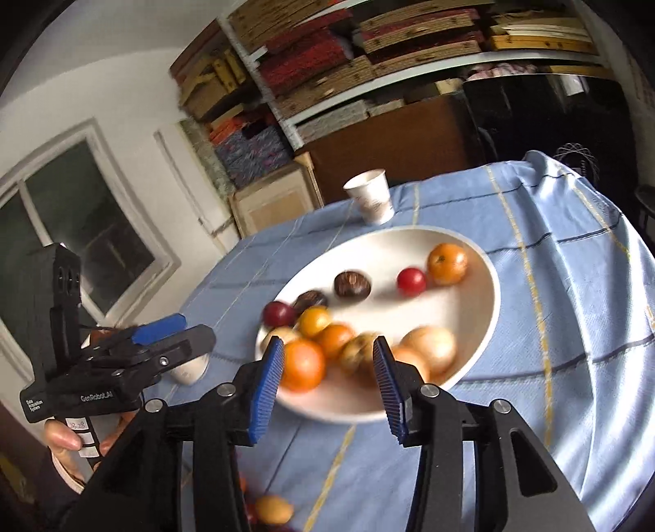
Question: Please tell me the depth of the surface at (508, 193) as seen from the camera.
Answer: 328 mm

Question: Work out how far the big orange at pixel (302, 364) is from the surface at (305, 262).
Answer: 274 mm

Question: the depth at the surface at (484, 146)?
Answer: 819 mm

Question: What's the depth to the big orange at pixel (302, 364)?
Answer: 198 mm

